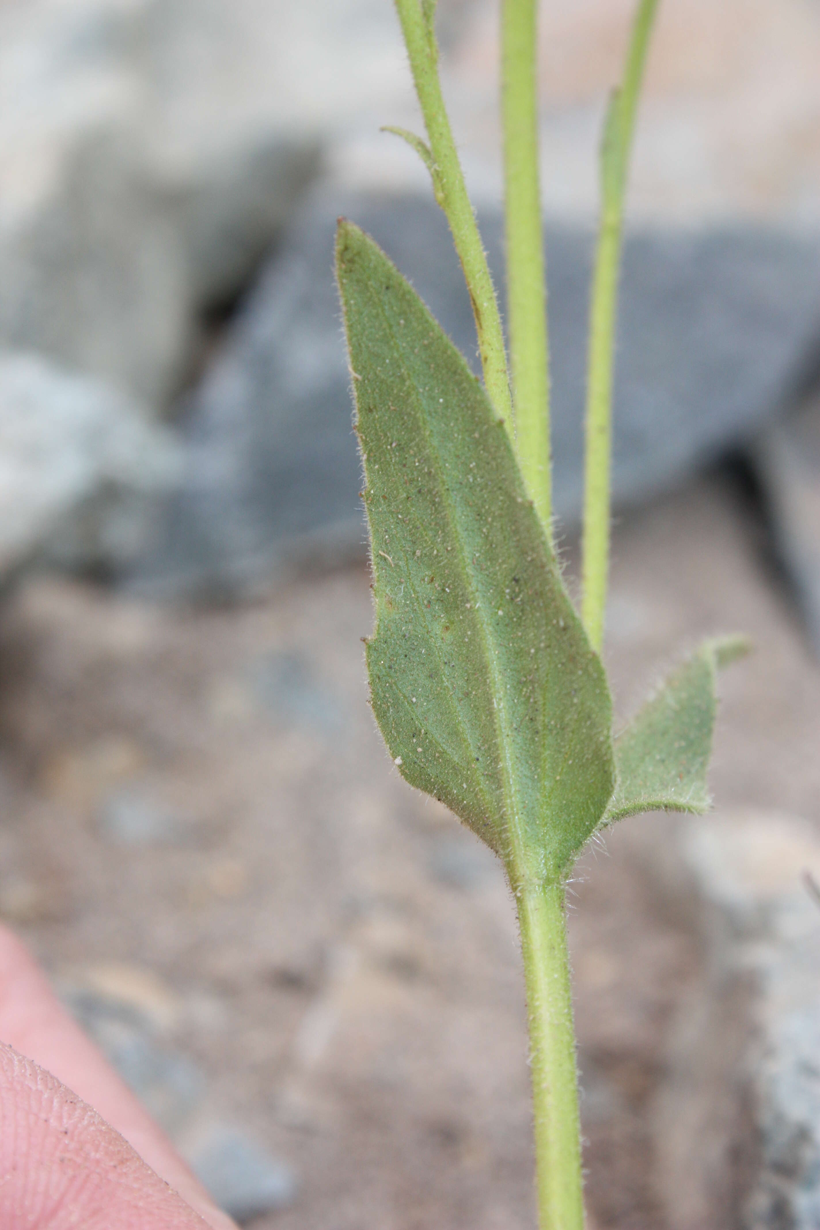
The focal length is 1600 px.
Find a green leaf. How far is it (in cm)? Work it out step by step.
Location: (465, 590)
Opposite edges: (362, 231), (548, 881)
Apparent span = √((548 − 362)² + (881 − 231)²) = 676 px
Real span ≈ 4.3 cm
Depth = focal length × real span / apparent span = 1600 × 4.3 / 676 = 10.2 cm
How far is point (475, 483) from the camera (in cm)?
10.0
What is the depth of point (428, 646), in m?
0.104
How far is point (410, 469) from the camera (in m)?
0.101
